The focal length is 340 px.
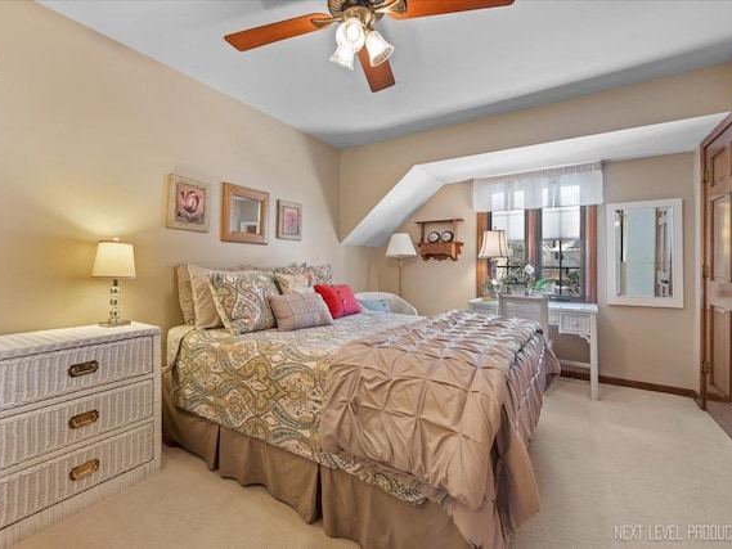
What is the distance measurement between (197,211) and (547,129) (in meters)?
2.97

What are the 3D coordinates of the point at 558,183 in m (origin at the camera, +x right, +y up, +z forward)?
(2.04, 0.97, 3.73)

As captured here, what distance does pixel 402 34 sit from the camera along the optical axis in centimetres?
207

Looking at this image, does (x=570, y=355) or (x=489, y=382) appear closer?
(x=489, y=382)

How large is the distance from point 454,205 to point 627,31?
2421 mm

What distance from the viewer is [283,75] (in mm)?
2537

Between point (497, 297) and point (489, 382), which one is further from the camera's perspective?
point (497, 297)

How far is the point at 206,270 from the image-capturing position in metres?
2.49

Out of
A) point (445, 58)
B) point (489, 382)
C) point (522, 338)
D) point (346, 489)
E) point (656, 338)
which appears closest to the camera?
point (489, 382)

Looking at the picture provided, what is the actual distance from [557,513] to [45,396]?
2.50 meters

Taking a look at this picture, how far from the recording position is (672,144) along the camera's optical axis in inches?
121

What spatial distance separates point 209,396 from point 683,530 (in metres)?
2.44

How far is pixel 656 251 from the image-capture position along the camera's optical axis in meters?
3.45

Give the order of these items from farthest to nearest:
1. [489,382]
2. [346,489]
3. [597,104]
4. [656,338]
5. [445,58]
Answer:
[656,338]
[597,104]
[445,58]
[346,489]
[489,382]

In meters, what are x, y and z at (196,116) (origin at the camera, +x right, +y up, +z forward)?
(-1.33, 1.24, 2.64)

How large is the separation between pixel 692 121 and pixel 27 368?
14.1 feet

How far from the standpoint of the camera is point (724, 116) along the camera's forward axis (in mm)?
2520

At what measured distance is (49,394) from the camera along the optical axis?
154 cm

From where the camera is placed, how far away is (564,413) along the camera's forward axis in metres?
2.89

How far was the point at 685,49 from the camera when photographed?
2.26 meters

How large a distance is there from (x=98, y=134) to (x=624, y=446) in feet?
13.1

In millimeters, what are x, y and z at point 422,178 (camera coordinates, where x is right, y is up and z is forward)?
(645, 1119, 4010)

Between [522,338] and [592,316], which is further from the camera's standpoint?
[592,316]
